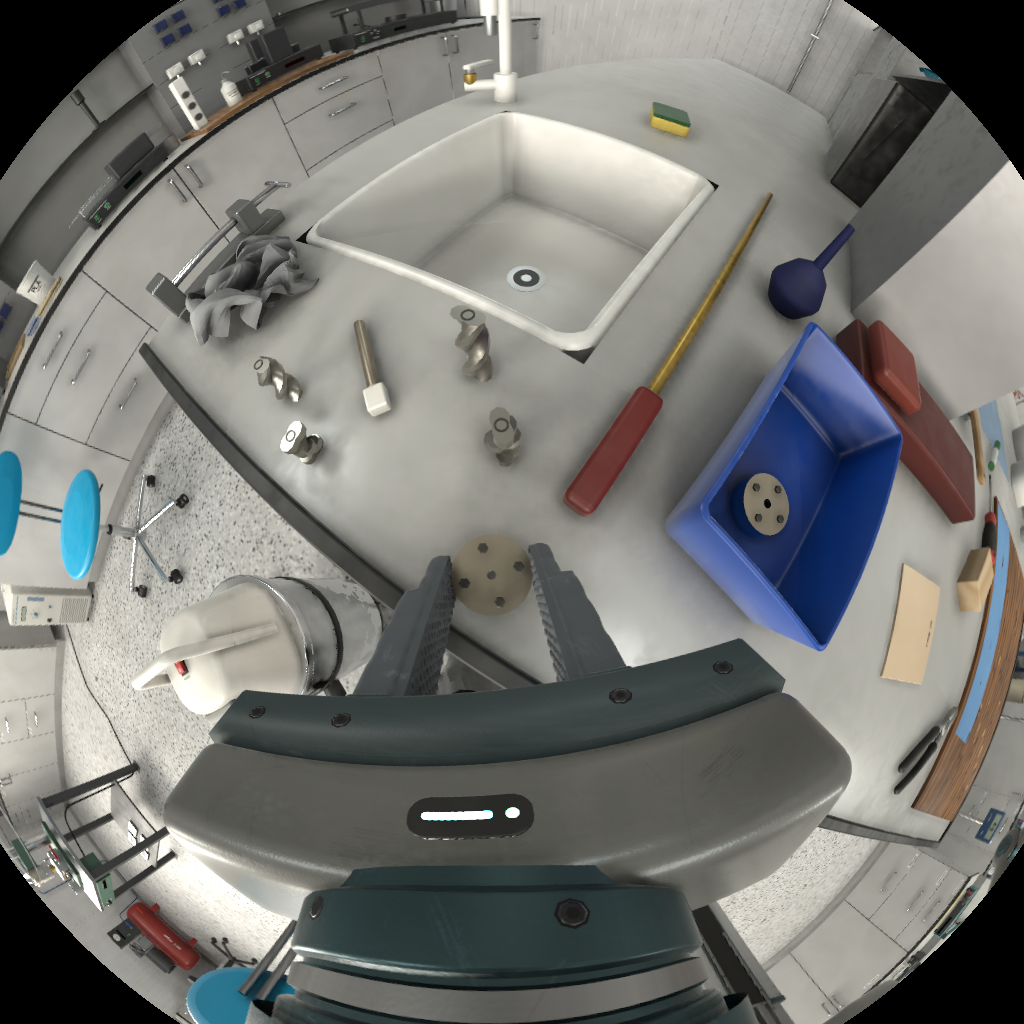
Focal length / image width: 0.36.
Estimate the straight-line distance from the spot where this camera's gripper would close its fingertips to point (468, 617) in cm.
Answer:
4.3

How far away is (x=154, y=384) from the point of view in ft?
3.42

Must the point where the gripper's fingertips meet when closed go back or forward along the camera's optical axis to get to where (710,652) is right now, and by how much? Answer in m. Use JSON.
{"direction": "back", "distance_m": 0.134}

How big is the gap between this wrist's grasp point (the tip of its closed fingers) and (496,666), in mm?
63

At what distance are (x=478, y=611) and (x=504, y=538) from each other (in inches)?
1.64

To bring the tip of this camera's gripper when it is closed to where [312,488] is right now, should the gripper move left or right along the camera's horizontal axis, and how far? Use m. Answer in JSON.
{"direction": "left", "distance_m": 0.133}

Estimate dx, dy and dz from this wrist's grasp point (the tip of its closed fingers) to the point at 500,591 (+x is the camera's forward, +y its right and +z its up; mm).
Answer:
(-13, 5, -10)

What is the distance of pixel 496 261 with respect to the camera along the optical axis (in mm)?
483

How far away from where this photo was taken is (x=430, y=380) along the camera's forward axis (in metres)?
0.25

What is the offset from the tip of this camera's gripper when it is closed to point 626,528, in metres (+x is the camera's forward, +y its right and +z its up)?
(0.028, 0.087, 0.022)

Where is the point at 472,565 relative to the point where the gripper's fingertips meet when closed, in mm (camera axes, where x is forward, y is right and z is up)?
(-10, -10, 4)

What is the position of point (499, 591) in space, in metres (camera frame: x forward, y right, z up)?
(0.193, -0.007, -0.042)

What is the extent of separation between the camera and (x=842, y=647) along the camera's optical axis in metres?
0.22

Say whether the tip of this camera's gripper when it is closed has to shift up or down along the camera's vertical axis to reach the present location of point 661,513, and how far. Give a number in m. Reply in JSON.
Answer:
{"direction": "up", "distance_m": 0.031}

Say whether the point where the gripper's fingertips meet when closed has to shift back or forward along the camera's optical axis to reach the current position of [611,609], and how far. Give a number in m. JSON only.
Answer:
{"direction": "forward", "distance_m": 0.020}

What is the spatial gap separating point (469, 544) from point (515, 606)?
0.136 feet

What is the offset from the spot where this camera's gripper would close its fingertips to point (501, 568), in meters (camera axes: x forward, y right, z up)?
(-0.011, 0.006, 0.002)

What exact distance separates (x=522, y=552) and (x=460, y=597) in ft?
0.14

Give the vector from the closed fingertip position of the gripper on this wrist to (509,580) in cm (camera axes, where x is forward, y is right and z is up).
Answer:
(-1.2, 1.0, -0.4)

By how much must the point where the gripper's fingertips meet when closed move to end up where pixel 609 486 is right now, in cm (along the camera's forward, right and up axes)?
(1.2, 7.0, 4.8)
